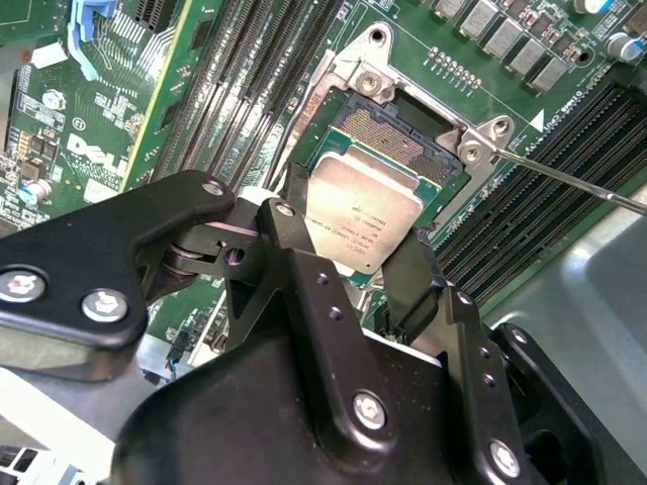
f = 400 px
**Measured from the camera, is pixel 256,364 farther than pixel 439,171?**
No.

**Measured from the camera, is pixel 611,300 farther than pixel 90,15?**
Yes.

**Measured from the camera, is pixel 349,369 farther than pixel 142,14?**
No.

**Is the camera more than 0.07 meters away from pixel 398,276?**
Yes.

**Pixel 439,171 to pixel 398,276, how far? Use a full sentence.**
In the real scene, pixel 439,171 and pixel 398,276 are separated by 0.046 meters, point to point.

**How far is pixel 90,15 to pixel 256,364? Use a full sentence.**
The straight-line distance between pixel 90,15 and pixel 256,364 is 0.127 meters.

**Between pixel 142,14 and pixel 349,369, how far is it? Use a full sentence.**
The distance from pixel 349,369 to pixel 142,14 is 0.127 meters.

